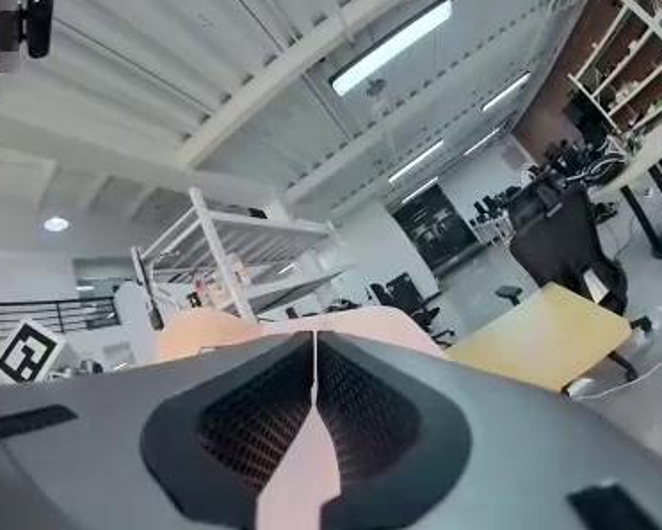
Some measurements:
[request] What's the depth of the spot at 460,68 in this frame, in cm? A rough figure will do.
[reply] 286 centimetres
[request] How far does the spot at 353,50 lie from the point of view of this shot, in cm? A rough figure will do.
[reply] 188 centimetres
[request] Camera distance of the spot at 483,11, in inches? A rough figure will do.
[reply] 79 inches
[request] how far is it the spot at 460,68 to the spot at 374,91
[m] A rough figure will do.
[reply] 2.01 metres
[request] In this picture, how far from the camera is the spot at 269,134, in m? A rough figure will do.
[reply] 2.43 metres
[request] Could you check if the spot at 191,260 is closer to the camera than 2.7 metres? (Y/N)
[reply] Y
